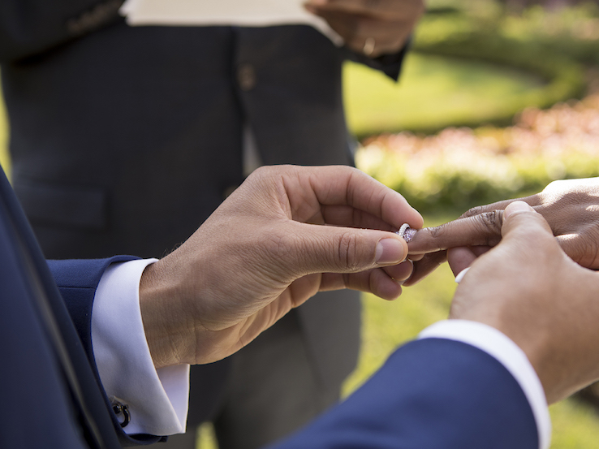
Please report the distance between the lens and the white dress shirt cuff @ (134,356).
0.426 metres.
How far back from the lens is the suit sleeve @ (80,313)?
0.412 metres.
